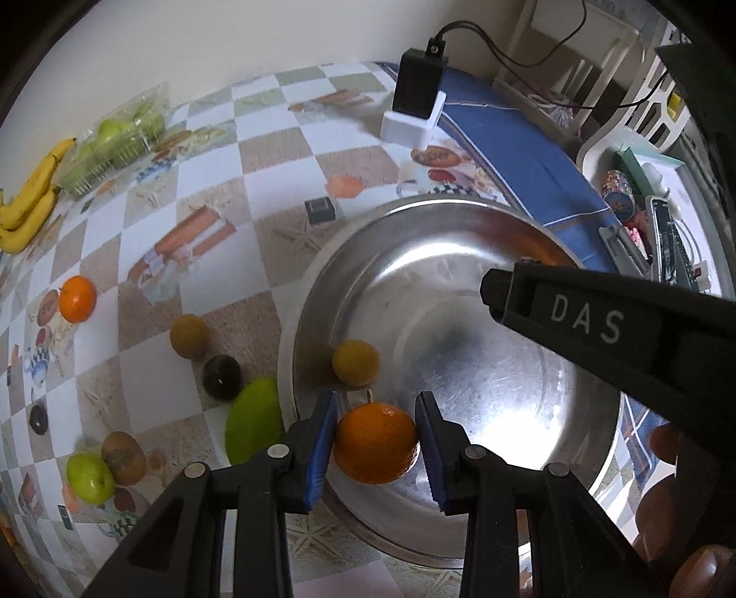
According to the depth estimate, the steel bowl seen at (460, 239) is 7.6 in from the camera.
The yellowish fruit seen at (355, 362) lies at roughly 5.8 in from the camera.
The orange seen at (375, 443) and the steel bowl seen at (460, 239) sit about 6.1 in from each other.
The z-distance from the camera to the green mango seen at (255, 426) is 4.6 in.
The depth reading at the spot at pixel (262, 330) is 6.6 in.
